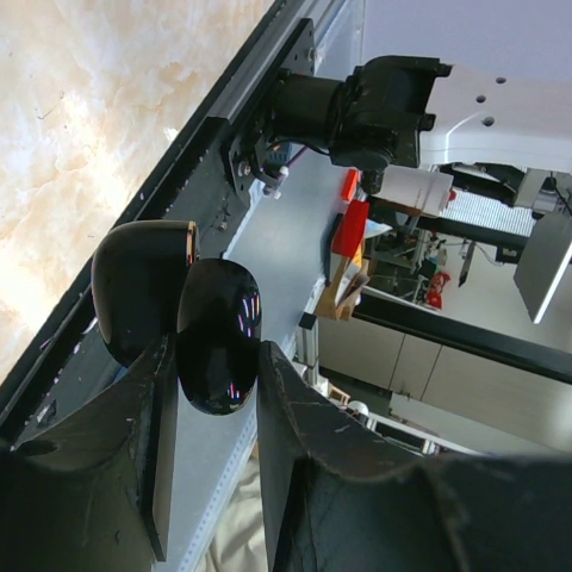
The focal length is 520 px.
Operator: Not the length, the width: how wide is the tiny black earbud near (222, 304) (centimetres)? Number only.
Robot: 2.1
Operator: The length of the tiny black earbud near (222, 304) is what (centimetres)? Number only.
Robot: 4.1
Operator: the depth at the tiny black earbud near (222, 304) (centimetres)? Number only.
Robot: 12.7
